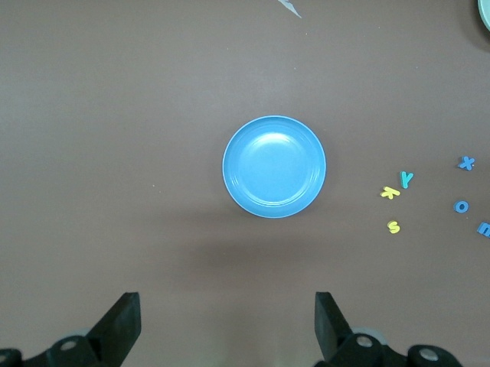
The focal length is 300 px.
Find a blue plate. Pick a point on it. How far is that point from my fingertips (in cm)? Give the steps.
Where the fingertips would meet: pixel (228, 298), depth ≈ 16.4 cm
Blue plate: pixel (275, 167), depth ≈ 58.5 cm
Forward = object depth − fingertip depth = 58.5 − 16.4 = 42.1 cm
Right of the fingertips ≈ 6.5 cm
Down from the fingertips ≈ -10.1 cm
Distance = √(forward² + right² + down²) = √(42.1² + 6.5² + (-10.1)²) = 43.8 cm
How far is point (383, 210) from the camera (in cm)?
60.4
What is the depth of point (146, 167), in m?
0.594
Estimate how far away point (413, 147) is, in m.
0.585
